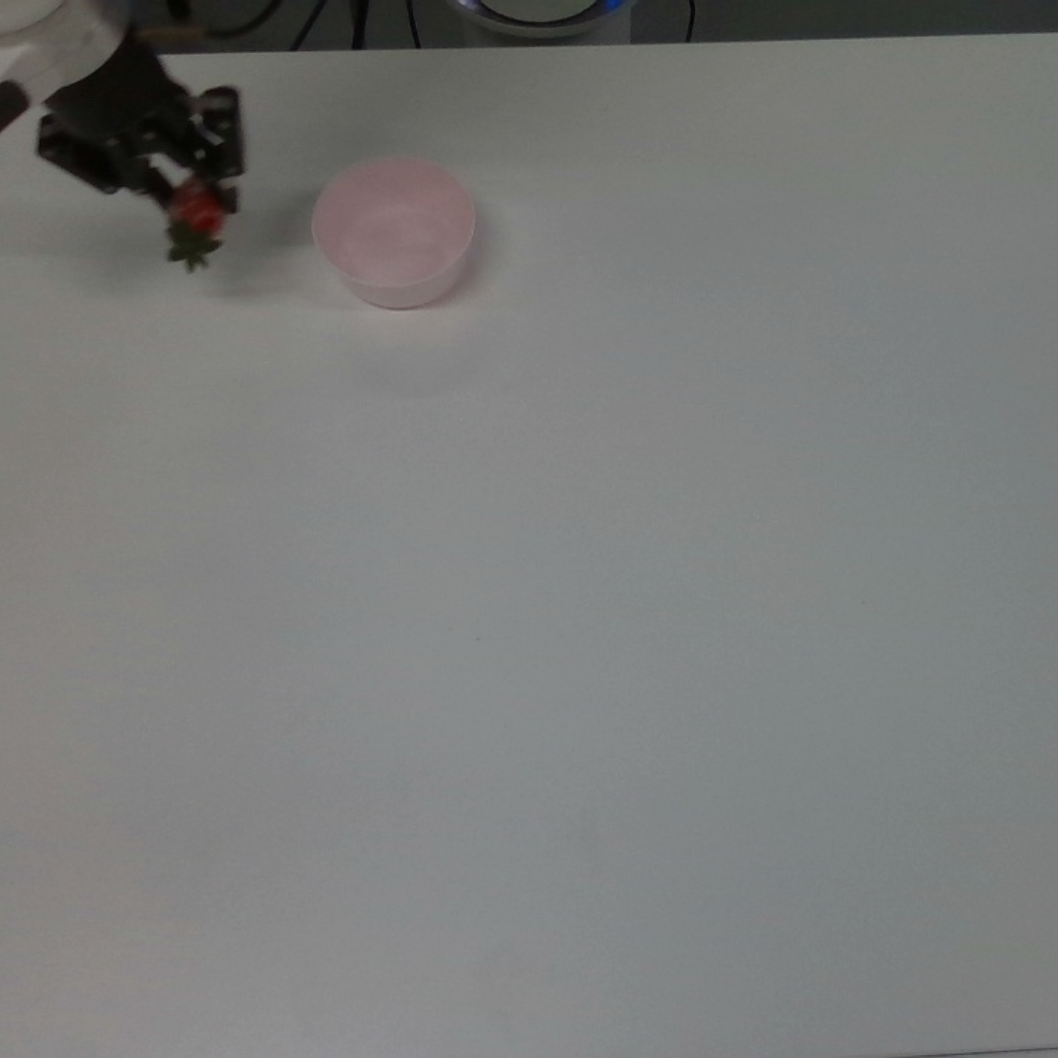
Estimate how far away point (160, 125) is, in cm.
83.0
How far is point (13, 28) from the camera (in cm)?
70.0
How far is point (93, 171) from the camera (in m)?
0.868
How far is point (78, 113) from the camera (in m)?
0.775
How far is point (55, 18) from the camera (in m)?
0.705
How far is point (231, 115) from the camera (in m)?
0.832
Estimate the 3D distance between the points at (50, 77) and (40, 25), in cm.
3.4
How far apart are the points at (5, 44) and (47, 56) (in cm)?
2.1
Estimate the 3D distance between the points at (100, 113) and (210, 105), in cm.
7.3
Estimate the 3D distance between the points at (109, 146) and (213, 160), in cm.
6.7
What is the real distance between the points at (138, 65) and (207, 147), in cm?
10.7
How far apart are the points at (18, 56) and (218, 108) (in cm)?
13.8
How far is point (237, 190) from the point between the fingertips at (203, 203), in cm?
3.5
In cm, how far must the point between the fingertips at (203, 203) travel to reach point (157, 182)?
3.6
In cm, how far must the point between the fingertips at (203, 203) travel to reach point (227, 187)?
3.7
